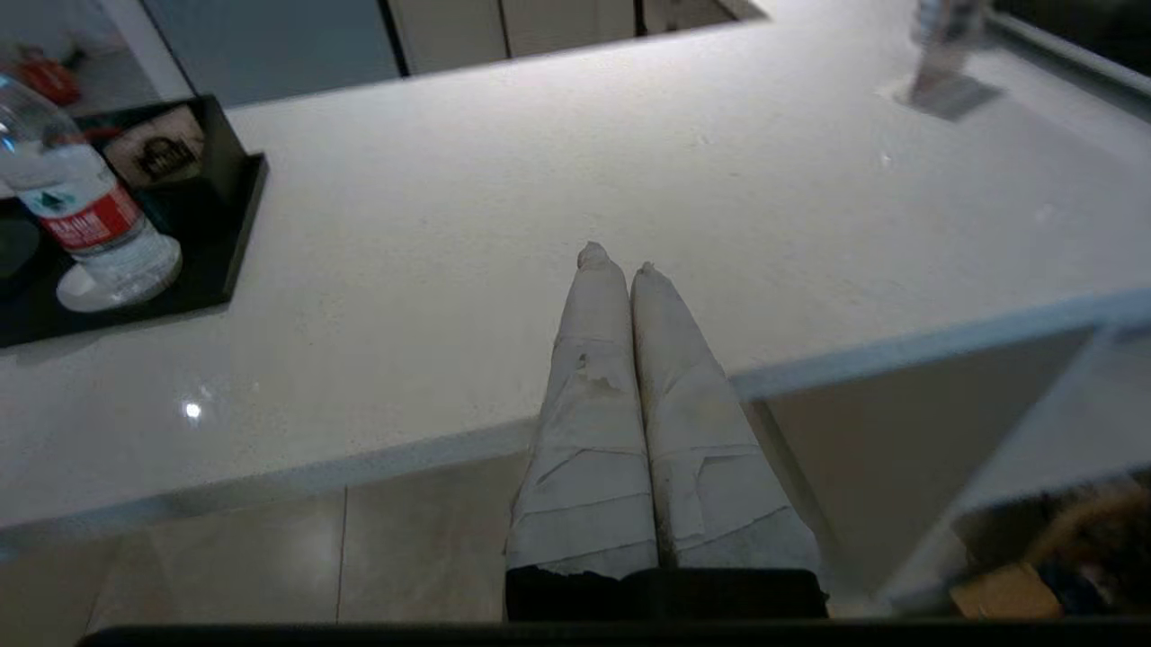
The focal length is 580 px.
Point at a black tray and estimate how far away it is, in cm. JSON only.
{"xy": [33, 315], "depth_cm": 50.8}
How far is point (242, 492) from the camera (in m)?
0.40
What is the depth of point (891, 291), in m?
0.46
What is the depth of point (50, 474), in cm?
40.0
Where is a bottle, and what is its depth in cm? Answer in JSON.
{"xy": [57, 176], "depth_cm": 43.3}
